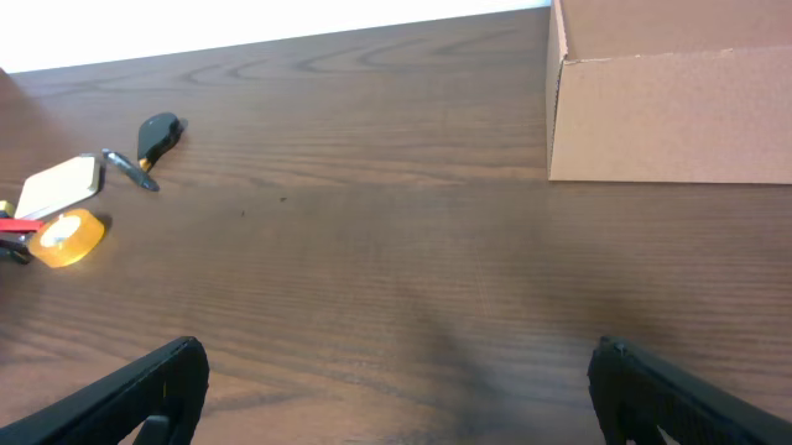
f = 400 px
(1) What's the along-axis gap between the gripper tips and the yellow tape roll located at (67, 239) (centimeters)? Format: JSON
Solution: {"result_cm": 23.8}
